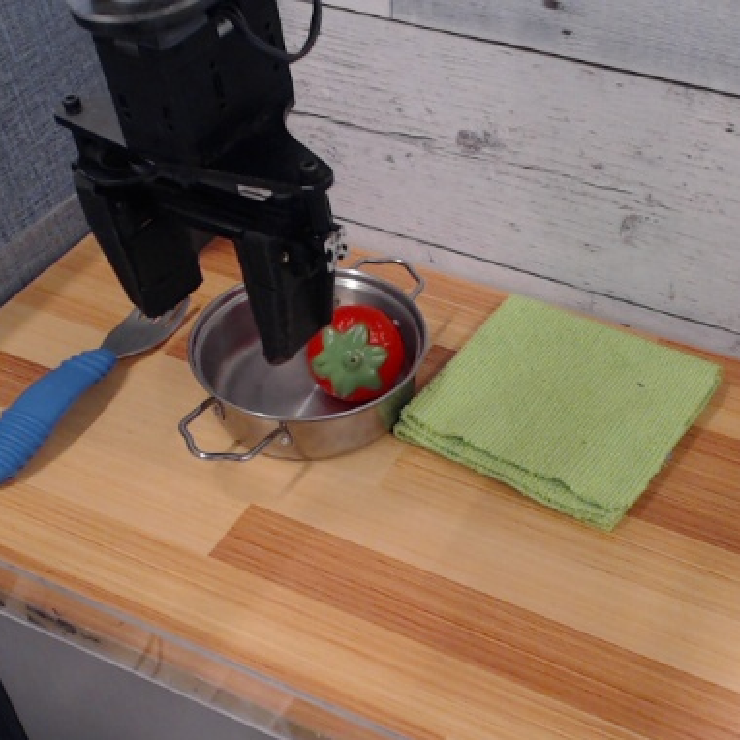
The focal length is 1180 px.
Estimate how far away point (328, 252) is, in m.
0.333
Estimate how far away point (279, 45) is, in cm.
34.1
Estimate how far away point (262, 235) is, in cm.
32.8
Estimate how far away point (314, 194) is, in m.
0.323
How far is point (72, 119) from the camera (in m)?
0.357
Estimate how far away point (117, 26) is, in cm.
29.8
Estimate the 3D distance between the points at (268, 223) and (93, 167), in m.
0.071
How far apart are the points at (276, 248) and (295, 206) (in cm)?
1.3
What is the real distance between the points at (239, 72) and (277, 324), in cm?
7.1
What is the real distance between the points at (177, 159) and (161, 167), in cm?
0.6
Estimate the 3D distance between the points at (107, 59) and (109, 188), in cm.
4.9
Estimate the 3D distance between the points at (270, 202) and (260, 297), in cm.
2.8
